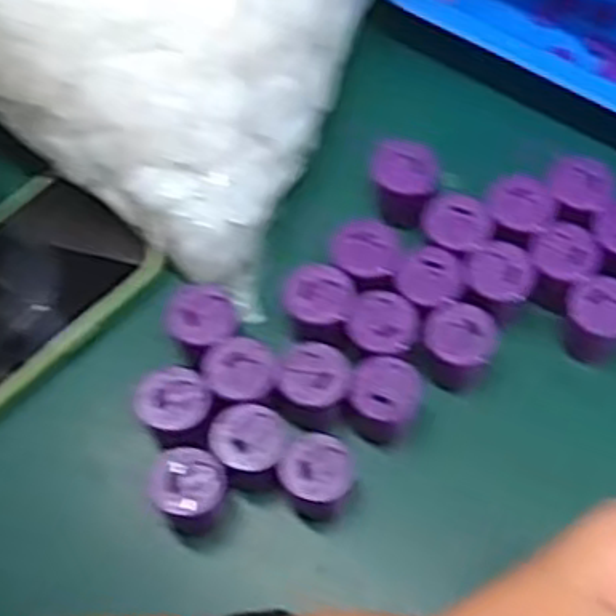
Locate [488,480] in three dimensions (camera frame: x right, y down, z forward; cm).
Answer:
(8.2, 7.8, 42.5)

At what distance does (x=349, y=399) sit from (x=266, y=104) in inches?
5.19

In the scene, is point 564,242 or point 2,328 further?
point 2,328

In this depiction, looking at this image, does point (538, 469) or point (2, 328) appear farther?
point (2, 328)

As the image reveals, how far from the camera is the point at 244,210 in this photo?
43.4 centimetres

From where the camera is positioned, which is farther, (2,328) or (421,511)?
(2,328)

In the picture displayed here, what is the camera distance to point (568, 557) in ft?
0.886

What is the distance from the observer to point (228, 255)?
43.9cm

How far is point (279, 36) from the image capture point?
41.2 centimetres

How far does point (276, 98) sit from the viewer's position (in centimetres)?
42.4

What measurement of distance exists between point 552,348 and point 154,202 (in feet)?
0.608

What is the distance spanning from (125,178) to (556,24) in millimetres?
235

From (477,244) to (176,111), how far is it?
0.137m

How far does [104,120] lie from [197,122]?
0.037 metres

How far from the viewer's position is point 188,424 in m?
0.389

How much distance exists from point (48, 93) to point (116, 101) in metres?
0.027

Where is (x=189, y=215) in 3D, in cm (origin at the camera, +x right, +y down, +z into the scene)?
(-5.0, -3.9, 42.0)

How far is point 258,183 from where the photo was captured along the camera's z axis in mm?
437

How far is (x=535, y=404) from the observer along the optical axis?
429 millimetres

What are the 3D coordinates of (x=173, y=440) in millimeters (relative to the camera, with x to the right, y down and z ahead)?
(-54, 54, 391)

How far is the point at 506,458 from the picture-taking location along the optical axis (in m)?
0.427
